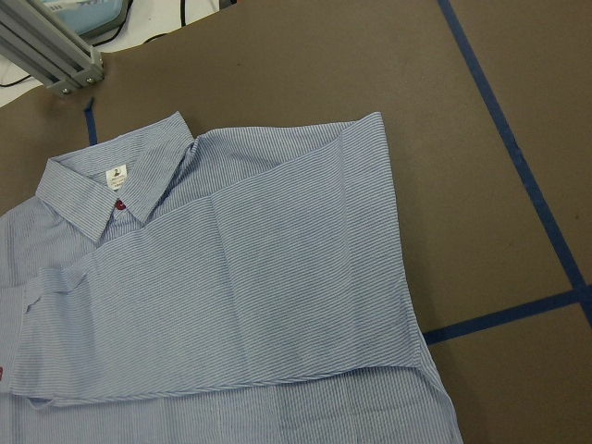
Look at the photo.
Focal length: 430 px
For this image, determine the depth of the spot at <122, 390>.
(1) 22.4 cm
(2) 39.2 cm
2
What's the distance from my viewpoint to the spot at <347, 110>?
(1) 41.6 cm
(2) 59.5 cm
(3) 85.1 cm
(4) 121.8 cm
1
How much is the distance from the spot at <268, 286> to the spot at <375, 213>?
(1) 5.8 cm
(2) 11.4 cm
2
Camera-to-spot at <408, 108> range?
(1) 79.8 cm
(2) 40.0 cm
2
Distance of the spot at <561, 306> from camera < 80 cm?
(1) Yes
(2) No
1
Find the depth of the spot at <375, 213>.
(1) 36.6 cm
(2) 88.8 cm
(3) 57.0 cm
1
